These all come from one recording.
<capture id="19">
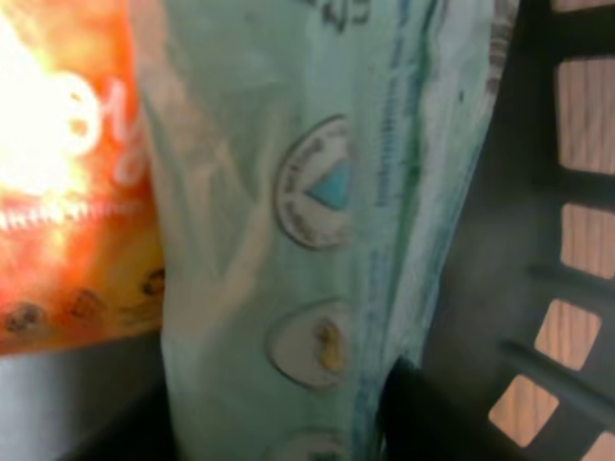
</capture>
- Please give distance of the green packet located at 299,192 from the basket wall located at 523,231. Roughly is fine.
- 8cm
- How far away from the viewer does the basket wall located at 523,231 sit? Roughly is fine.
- 11cm
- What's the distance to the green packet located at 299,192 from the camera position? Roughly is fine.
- 6cm
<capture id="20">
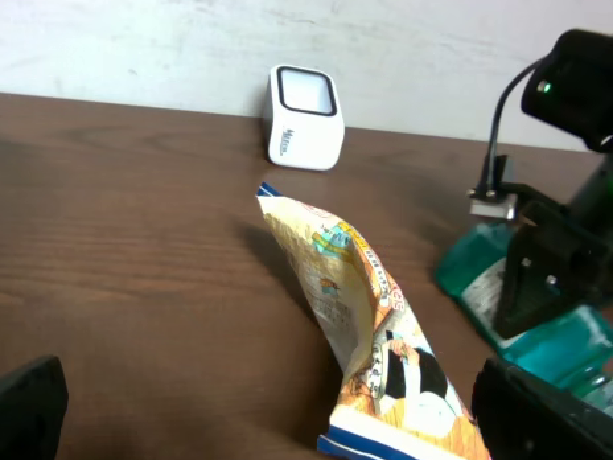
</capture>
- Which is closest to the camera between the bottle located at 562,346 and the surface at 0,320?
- the surface at 0,320
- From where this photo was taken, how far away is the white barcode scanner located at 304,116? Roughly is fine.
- 49cm
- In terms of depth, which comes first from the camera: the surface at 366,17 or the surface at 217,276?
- the surface at 217,276
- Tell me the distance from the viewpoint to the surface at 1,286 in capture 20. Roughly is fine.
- 27cm
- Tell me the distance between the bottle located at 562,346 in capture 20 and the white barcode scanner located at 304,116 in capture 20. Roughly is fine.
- 33cm
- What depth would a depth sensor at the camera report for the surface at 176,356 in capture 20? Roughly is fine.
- 27cm
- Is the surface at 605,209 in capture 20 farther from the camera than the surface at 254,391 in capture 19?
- yep
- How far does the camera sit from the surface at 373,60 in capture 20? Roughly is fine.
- 62cm
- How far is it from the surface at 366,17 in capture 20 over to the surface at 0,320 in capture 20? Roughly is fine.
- 55cm
